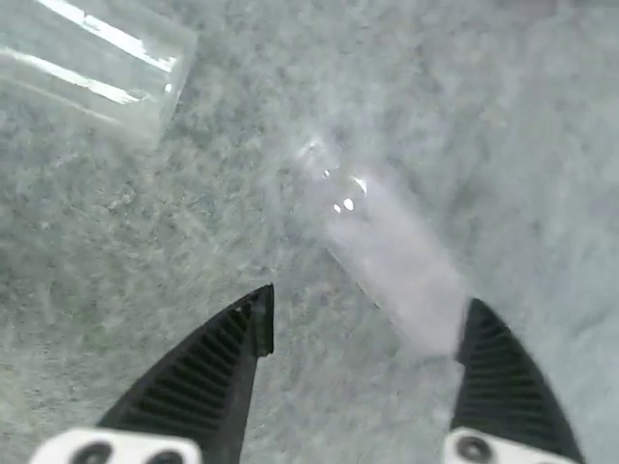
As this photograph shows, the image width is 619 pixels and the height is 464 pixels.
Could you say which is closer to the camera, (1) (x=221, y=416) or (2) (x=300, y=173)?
(1) (x=221, y=416)

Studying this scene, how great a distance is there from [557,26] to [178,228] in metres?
0.19

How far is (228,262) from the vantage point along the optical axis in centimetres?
20.2

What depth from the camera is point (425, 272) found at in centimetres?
22.7

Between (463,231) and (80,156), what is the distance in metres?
0.18

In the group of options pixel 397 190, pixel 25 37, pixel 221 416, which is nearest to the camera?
pixel 221 416

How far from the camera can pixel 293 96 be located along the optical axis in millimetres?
178

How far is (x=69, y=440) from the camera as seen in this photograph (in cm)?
7.3

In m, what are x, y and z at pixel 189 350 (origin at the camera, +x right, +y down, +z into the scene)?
(-0.030, 0.027, 0.102)

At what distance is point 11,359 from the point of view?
7.79 inches

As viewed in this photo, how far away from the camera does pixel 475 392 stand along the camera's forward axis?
9.1 centimetres

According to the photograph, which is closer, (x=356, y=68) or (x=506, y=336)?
(x=506, y=336)

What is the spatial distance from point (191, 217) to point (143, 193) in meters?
0.02

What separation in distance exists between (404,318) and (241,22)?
0.16 metres

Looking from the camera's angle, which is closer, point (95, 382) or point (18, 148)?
point (18, 148)

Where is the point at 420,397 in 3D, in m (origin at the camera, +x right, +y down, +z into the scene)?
(0.061, 0.099, 0.264)

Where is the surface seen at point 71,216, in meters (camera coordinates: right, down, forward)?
(-0.101, -0.007, 0.179)

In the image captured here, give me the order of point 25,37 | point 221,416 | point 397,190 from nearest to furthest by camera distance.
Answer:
point 221,416 < point 25,37 < point 397,190

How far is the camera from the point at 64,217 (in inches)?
7.02

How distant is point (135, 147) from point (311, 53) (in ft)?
0.26

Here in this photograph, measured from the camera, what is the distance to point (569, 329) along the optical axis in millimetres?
266

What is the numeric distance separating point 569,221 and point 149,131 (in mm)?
213

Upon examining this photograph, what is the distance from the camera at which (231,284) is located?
8.14 inches
